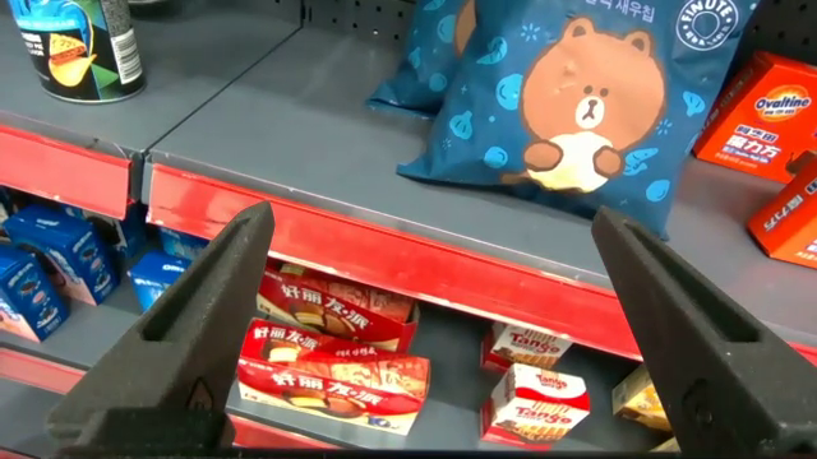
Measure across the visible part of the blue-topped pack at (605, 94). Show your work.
Real size ≈ 15.4 cm
Edges: (461, 61), (705, 117)
Size in pixels = √((705 - 461)² + (117 - 61)²) = 250 px
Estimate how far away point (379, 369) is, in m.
0.49
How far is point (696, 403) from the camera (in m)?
0.08
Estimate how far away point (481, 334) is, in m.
0.65
